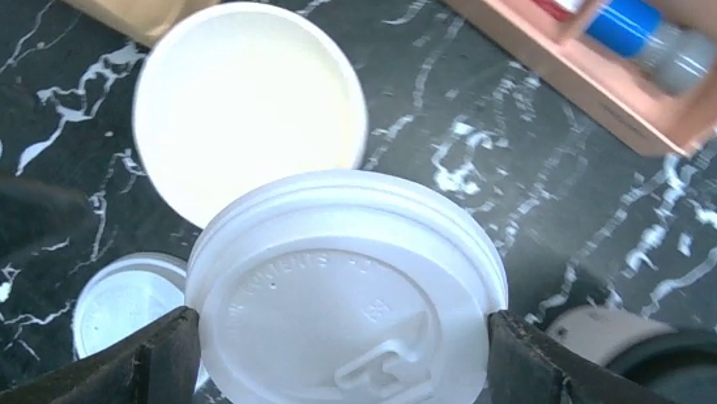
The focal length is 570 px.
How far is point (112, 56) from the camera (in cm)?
31.9
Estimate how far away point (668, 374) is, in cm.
21.5
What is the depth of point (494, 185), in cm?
32.6
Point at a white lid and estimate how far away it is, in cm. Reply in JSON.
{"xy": [250, 107], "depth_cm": 21.6}
